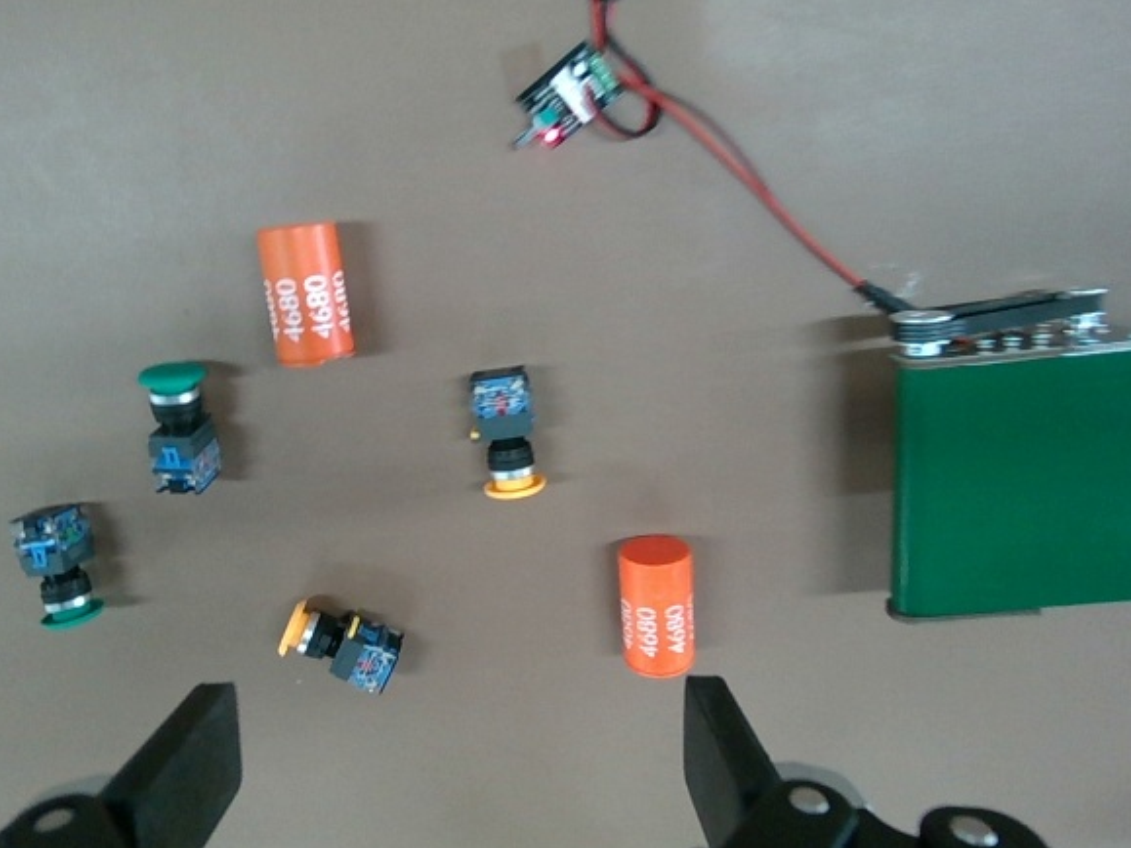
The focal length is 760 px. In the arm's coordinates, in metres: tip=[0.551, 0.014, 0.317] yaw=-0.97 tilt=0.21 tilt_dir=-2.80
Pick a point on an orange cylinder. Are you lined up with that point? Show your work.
Orange cylinder: pixel (301, 260)
Spot straight below the gripper: (524, 360)
Error right in the image ≈ -0.122 m
Error up in the image ≈ 0.068 m
Image right, in the arm's axes = (cos(yaw), sin(yaw)) = (cos(-0.97), sin(-0.97)) = (0.565, -0.825)
Image up, in the arm's axes = (-sin(yaw), cos(yaw)) = (0.825, 0.565)
Move = error right × image right + error up × image up = -0.122 × (0.565, -0.825) + 0.068 × (0.825, 0.565) = (-0.013, 0.139) m
Target = tip + move = (0.551, 0.014) + (-0.013, 0.139) = (0.538, 0.153) m
Distance to move = √((-0.013)² + 0.139²) = 0.140 m
Lined up (within 0.02 m)? 0.140 ≥ 0.02, so no
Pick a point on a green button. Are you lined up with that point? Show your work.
Green button: pixel (180, 378)
Spot straight below the gripper: (524, 360)
Error right in the image ≈ -0.209 m
Error up in the image ≈ -0.002 m
Image right, in the arm's axes = (cos(yaw), sin(yaw)) = (cos(-0.97), sin(-0.97)) = (0.565, -0.825)
Image up, in the arm's axes = (-sin(yaw), cos(yaw)) = (0.825, 0.565)
Move = error right × image right + error up × image up = -0.209 × (0.565, -0.825) + (-0.002) × (0.825, 0.565) = (-0.120, 0.171) m
Target = tip + move = (0.551, 0.014) + (-0.120, 0.171) = (0.431, 0.185) m
Distance to move = √((-0.120)² + 0.171²) = 0.209 m
Lined up (within 0.02 m)? 0.209 ≥ 0.02, so no
